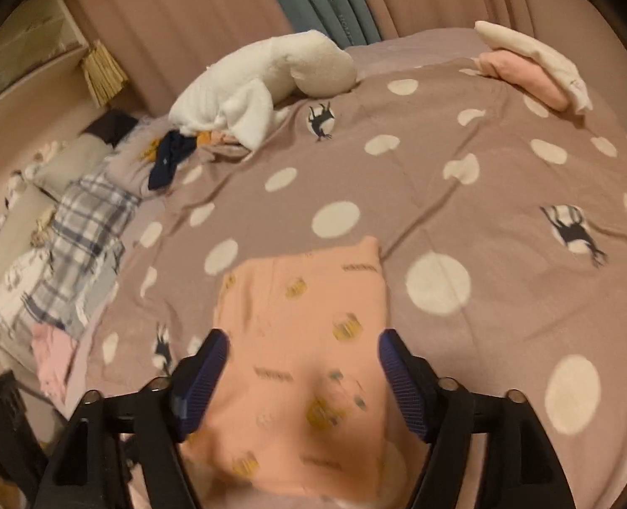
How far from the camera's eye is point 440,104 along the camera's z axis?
0.383 meters

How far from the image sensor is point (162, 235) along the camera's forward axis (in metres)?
0.493

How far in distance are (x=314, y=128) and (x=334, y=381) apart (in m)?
0.478

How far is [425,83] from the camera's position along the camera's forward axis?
1.292 feet

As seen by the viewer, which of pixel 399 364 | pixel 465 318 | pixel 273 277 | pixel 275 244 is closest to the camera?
pixel 399 364

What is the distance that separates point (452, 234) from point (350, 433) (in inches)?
8.24

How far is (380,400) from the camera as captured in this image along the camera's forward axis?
161 millimetres

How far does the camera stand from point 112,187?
725 mm

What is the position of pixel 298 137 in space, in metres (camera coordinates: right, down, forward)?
(-0.030, -0.250, 0.511)

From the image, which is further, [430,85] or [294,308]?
[430,85]

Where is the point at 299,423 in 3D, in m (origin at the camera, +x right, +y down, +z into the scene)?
(-0.010, 0.128, 0.166)

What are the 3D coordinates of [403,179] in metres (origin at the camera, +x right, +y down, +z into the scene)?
(0.122, -0.103, 0.325)

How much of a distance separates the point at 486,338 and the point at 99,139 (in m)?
1.487

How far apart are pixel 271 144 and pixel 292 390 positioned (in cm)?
47.4

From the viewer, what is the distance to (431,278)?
22.3cm

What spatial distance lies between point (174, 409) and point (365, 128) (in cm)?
49.9

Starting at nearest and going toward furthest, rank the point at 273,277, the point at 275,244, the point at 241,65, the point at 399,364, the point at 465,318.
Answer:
the point at 399,364
the point at 465,318
the point at 273,277
the point at 275,244
the point at 241,65

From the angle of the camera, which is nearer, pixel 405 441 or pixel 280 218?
pixel 405 441

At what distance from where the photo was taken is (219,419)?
17.6 centimetres

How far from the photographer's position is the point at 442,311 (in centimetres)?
19.9

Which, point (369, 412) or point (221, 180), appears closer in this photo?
point (369, 412)

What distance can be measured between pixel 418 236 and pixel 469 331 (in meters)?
0.115

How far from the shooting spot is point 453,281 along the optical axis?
0.211 metres
